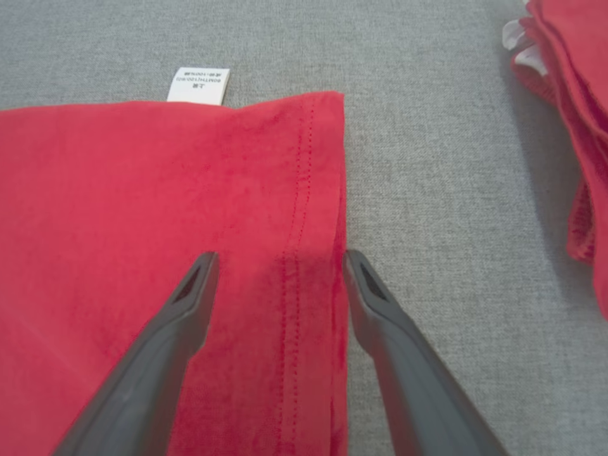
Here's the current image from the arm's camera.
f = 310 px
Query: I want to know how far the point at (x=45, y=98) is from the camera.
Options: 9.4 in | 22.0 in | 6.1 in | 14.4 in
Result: 6.1 in
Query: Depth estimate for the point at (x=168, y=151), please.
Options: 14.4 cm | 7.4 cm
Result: 14.4 cm
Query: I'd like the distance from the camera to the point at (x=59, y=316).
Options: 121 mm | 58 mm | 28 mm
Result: 121 mm
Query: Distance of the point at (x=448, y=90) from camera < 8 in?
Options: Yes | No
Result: Yes
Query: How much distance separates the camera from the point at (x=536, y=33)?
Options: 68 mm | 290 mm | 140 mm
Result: 140 mm
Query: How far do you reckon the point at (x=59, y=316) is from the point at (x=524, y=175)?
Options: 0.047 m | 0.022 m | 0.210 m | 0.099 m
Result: 0.210 m
